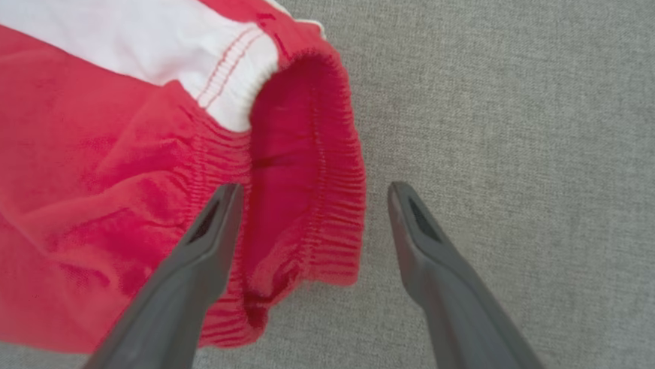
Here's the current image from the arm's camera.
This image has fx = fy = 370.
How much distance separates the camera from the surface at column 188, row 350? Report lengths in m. ~0.072 m.
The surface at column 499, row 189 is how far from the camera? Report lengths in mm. ~136 mm.
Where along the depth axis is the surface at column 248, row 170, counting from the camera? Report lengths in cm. ~11.2 cm.
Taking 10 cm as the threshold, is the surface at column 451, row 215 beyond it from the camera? Yes.
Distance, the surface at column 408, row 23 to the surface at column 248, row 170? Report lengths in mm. ~91 mm.
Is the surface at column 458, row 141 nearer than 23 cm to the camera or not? Yes.
